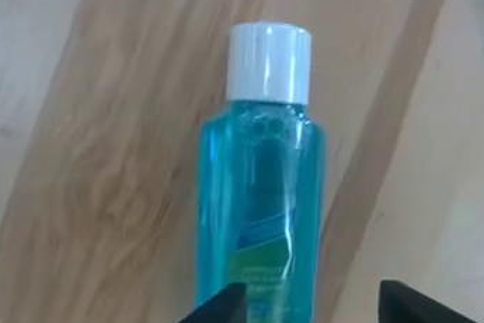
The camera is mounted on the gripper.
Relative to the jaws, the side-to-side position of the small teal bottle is 14 mm to the left.
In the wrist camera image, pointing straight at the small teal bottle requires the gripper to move up.
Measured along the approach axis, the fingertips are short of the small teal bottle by 18 mm.
